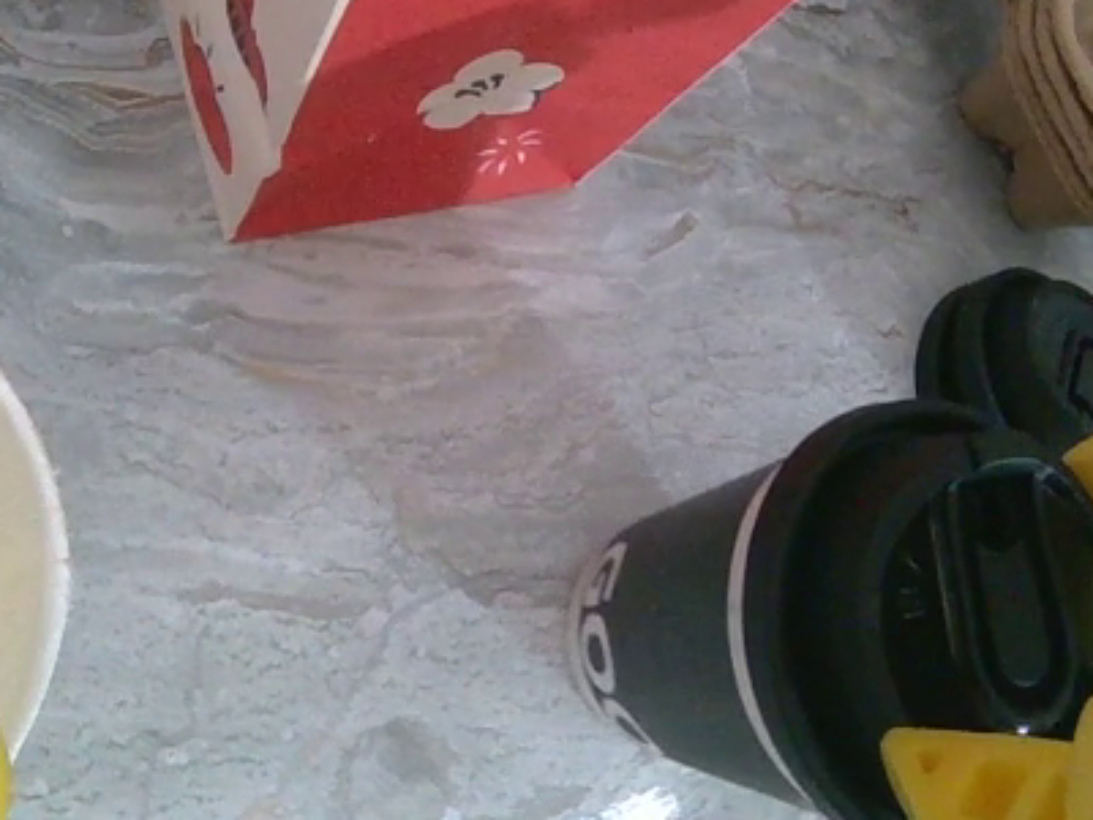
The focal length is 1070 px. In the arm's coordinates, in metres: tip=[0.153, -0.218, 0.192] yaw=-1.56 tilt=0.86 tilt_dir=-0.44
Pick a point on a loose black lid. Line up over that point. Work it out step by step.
Loose black lid: pixel (1031, 352)
Spot straight below the gripper: (190, 713)
Gap right in the image ≈ 0.248 m
Gap up in the image ≈ 0.109 m
Image right, in the arm's axes = (cos(yaw), sin(yaw)) = (cos(-1.56), sin(-1.56)) = (0.011, -1.000)
Image up, in the arm's axes = (-sin(yaw), cos(yaw)) = (1.000, 0.011)
Move = gap right · image right + gap up · image up = 0.248 · (0.011, -1.000) + 0.109 · (1.000, 0.011) = (0.112, -0.247) m
New position = tip + move = (0.153, -0.218) + (0.112, -0.247) = (0.265, -0.465) m
Distance to move = √(0.112² + (-0.247)²) = 0.271 m
Lined up before moving (within 0.02 m)? 0.271 ≥ 0.02, so no
